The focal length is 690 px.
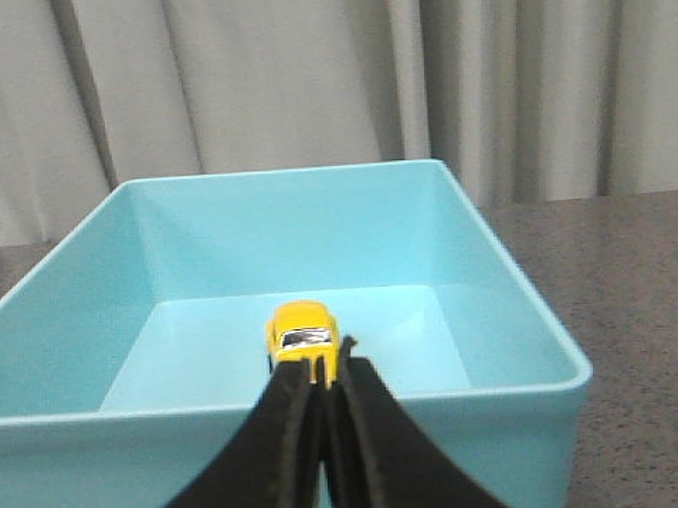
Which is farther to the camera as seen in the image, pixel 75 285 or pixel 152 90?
pixel 152 90

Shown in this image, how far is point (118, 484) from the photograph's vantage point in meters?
0.238

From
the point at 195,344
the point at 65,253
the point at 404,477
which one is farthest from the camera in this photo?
the point at 195,344

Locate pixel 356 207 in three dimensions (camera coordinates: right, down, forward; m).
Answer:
(0.013, -0.035, 0.526)

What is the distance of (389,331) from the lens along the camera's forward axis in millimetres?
481

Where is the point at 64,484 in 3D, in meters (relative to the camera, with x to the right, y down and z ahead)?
(-0.094, 0.078, 0.238)

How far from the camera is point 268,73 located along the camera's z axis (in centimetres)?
67.4

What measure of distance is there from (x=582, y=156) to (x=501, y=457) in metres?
0.561

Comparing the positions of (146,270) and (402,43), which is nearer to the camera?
(146,270)

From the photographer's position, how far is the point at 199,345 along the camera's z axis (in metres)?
0.479

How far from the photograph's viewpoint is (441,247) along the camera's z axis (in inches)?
19.54

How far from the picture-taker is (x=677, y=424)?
14.54 inches

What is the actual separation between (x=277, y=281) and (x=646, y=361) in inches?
10.43

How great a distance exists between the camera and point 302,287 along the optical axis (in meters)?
0.548

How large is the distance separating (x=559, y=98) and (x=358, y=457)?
2.253ft

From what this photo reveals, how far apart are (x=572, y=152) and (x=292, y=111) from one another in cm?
29.3

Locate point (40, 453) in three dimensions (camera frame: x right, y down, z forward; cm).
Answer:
(-9.9, 6.6, 23.1)

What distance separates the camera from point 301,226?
53.0cm

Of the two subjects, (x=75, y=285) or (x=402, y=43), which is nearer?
(x=75, y=285)

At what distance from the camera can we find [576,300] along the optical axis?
1.688 ft

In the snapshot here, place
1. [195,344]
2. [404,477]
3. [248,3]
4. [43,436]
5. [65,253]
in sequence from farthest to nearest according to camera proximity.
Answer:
[248,3] → [195,344] → [65,253] → [43,436] → [404,477]

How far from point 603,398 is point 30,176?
56.0 cm

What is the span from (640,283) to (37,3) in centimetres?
56.5
